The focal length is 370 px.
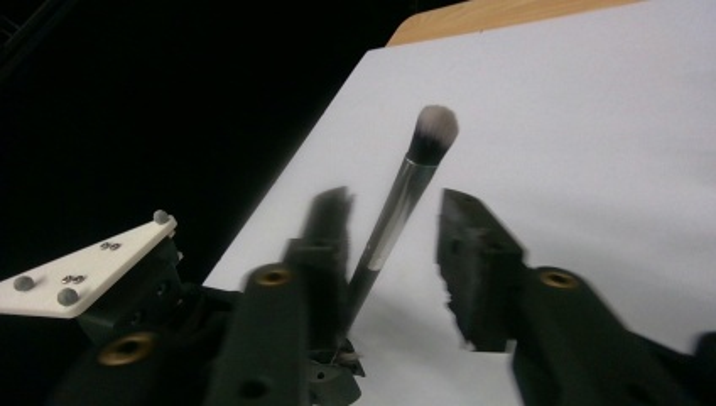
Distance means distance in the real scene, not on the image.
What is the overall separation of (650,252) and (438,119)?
0.20 meters

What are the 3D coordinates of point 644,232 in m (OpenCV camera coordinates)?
(0.166, 0.017, 0.210)

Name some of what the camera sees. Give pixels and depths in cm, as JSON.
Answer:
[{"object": "brush", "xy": [397, 203], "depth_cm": 9.9}]

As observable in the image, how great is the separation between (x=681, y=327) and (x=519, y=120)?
0.19 metres

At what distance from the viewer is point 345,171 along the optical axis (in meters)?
0.43

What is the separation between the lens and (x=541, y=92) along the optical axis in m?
0.31

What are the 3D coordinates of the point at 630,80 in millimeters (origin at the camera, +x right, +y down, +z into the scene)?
(201, -90, 267)

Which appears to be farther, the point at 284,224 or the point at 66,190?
the point at 66,190

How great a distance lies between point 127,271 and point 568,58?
0.36 meters

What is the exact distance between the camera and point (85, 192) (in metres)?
0.52

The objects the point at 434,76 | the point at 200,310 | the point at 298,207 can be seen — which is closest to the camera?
the point at 200,310

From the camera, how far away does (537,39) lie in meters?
0.35

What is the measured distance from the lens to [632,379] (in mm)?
49

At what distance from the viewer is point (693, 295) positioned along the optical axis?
7.22 inches

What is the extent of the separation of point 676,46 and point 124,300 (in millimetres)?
381

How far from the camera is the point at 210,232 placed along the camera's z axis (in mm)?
650

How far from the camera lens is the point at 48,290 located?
159mm

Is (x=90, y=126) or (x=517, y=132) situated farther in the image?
(x=90, y=126)
